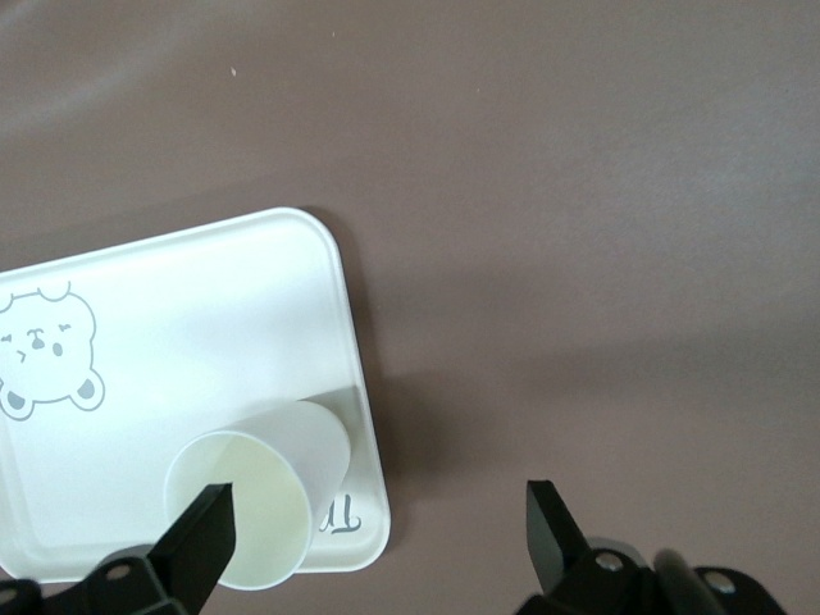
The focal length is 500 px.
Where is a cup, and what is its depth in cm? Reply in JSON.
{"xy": [283, 458], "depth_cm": 22.0}
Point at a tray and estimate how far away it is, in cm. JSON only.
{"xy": [146, 345], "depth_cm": 32.2}
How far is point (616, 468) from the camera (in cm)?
26.9
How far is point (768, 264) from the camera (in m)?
0.242
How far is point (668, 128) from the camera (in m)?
0.245
